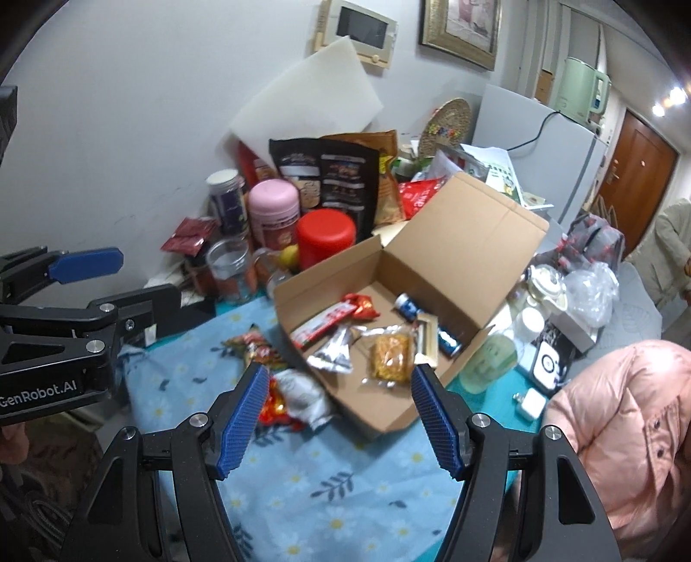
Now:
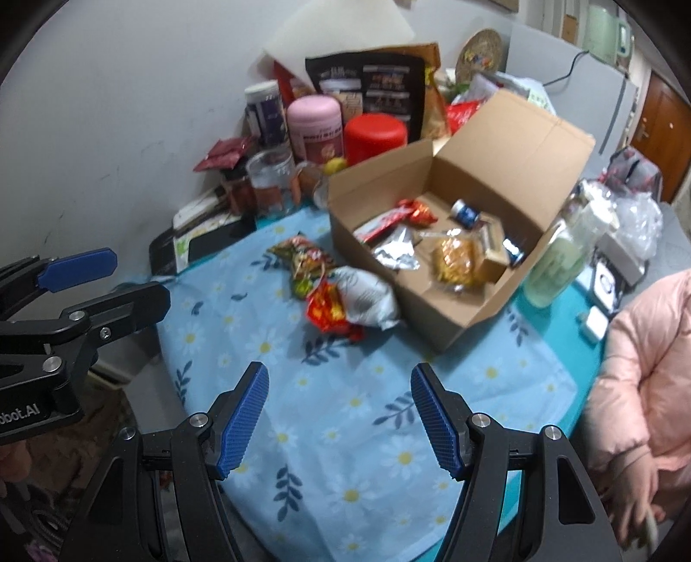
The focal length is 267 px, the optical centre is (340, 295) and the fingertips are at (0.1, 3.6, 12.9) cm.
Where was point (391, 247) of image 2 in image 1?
[330, 349]
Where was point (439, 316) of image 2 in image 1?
[362, 421]
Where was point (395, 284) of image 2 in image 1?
[327, 391]
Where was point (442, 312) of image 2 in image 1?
[364, 418]
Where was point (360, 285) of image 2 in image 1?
[297, 389]
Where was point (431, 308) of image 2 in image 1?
[355, 414]
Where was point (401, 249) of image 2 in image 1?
[339, 352]
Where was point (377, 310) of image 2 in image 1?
[310, 413]
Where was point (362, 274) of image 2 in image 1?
[300, 380]
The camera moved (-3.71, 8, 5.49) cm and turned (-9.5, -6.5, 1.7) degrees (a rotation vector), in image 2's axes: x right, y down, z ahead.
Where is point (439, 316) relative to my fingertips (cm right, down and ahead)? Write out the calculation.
Same point in image 1: (362, 421)
Lens distortion: too large to triangulate
Depth: about 26.6 cm
Right of the camera: about 10.4 cm
Down from the camera: about 2.2 cm
Offset = (right, down, depth) - fingertips = (10.4, 2.2, 26.6) - (0.1, 3.6, 12.9) = (10.3, -1.4, 13.7) cm
Between the fingers? no
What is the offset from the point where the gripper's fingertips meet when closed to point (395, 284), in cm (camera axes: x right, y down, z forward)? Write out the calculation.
Same point in image 1: (327, 391)
Lens distortion: too large to triangulate
Depth: about 29.5 cm
Right of the camera: about 6.3 cm
Down from the camera: about -1.2 cm
Offset = (right, down, depth) - fingertips = (6.3, -1.2, 29.5) - (0.1, 3.6, 12.9) = (6.2, -4.8, 16.6) cm
Between the fingers? no
